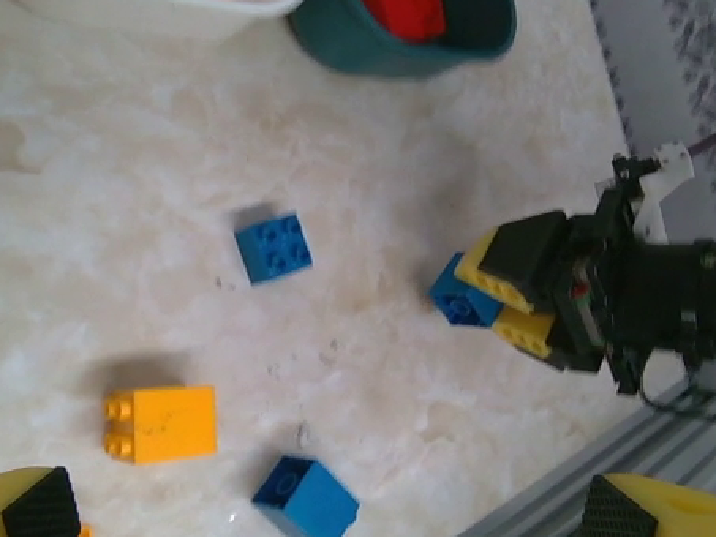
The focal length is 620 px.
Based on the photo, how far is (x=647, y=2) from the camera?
688 mm

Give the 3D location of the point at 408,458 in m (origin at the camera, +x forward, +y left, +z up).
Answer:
(0.394, -0.032, -0.120)

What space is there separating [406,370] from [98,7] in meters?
0.271

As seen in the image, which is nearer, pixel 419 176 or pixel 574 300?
pixel 574 300

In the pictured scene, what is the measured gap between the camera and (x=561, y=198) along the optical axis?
555 millimetres

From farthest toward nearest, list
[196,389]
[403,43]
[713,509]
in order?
[403,43]
[196,389]
[713,509]

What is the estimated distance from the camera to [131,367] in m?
0.293

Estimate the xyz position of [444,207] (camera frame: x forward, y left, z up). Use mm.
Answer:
(455, -62, 44)

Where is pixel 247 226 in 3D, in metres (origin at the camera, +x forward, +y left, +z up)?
(0.347, 0.062, 0.023)

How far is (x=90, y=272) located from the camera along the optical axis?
288 millimetres

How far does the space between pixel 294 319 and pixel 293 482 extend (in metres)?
0.090

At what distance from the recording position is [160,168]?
31.9 cm

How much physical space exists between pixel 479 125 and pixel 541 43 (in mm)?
141

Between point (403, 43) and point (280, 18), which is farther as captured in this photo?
point (280, 18)

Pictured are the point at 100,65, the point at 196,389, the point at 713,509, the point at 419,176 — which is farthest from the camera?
the point at 419,176

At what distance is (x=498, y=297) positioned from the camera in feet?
1.177

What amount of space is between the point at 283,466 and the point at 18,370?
5.58 inches

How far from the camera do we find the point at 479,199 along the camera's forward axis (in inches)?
19.00

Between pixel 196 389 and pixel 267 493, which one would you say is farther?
pixel 267 493

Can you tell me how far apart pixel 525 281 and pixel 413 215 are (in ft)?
0.396

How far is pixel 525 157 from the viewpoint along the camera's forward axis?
53.2 centimetres

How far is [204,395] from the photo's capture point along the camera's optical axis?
280 millimetres

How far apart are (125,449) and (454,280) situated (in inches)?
8.69
